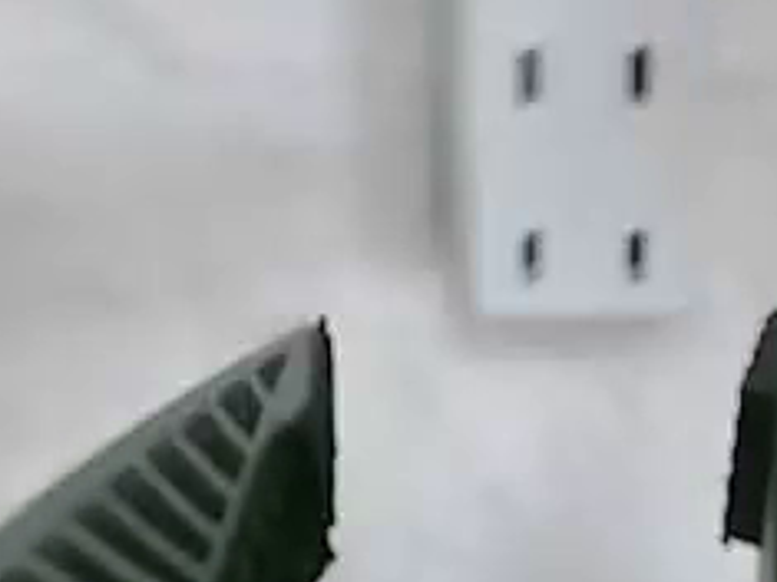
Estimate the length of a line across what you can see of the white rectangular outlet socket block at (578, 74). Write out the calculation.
Actual span ~ 2.9 cm
Edges: (461, 71), (703, 78)
Span in pixels = sqrt((703 - 461)**2 + (78 - 71)**2) = 242 px
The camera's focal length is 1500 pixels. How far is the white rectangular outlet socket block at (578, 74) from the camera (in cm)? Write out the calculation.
Distance from the camera = focal length * actual span / span in pixels = 1500 * 2.9 / 242 = 18.0 cm
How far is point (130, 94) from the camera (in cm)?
18.4
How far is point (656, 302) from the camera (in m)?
0.19
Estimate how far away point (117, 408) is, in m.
0.20
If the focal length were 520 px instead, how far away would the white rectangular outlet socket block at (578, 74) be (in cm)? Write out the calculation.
Distance from the camera = focal length * actual span / span in pixels = 520 * 2.9 / 242 = 6.2 cm
